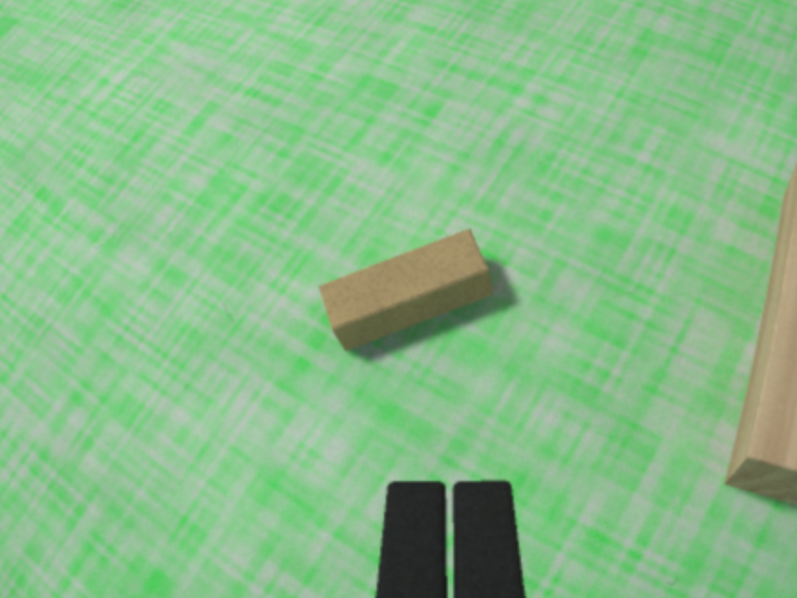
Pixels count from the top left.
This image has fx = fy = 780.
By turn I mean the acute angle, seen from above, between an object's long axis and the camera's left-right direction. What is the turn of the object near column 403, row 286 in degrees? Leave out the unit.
18
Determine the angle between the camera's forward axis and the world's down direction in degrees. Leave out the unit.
29
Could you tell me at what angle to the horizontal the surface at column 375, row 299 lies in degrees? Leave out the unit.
1
